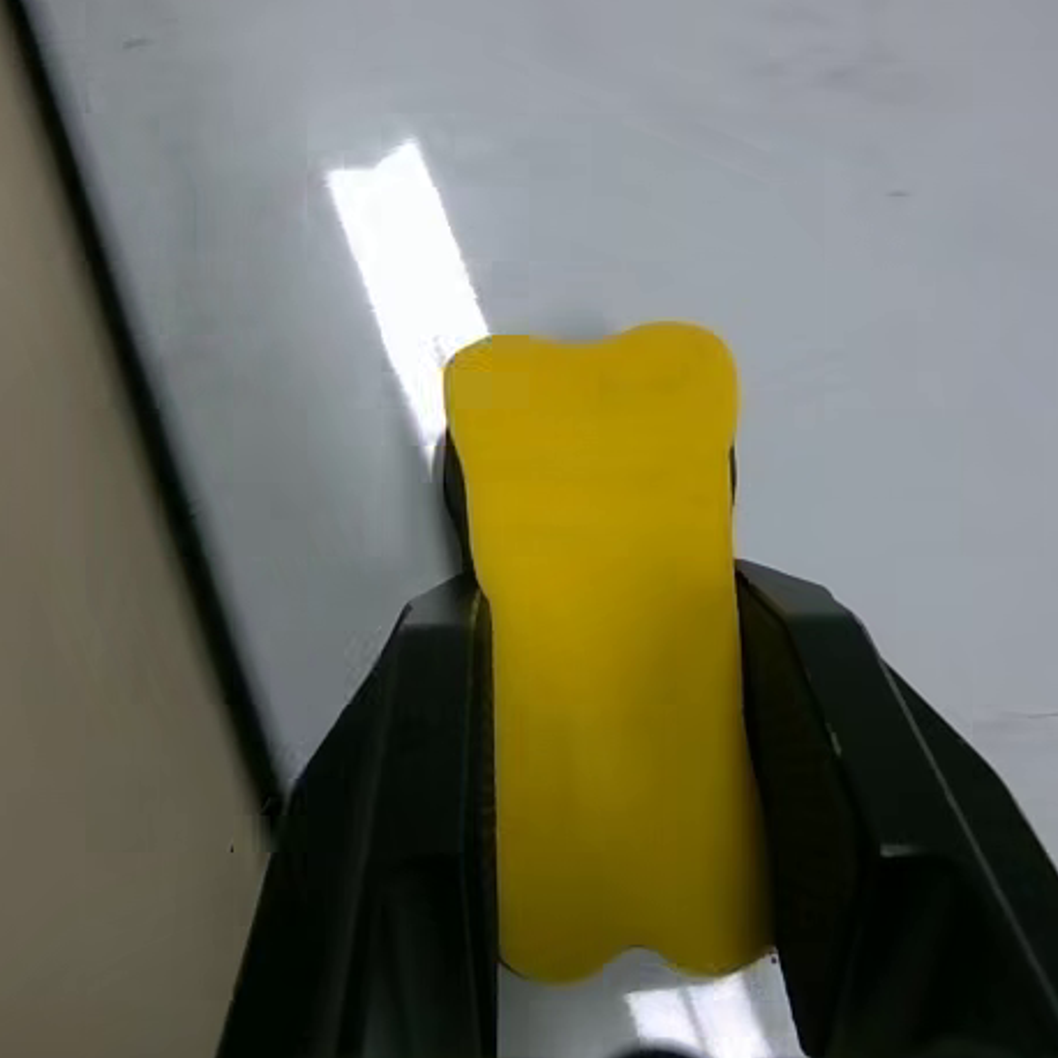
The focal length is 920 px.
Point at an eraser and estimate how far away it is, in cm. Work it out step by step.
Position in the image: (604, 638)
Edges: (588, 342), (626, 951)
Size in pixels = sqrt((626 - 588)**2 + (951 - 342)**2) = 610 px
Real size ~ 5.9 cm
Depth = focal length * real size / size in pixels = 920 * 5.9 / 610 = 8.9 cm
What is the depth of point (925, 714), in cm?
7.1
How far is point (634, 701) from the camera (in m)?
0.084
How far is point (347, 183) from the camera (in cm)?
11.3
